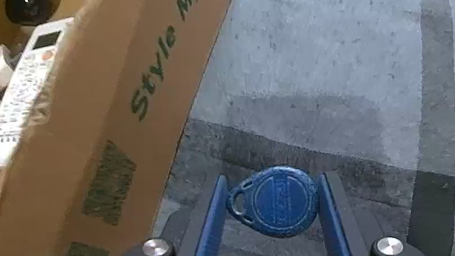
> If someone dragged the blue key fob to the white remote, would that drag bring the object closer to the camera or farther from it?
Farther
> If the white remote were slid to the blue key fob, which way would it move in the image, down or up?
Down
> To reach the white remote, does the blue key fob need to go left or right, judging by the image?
Left
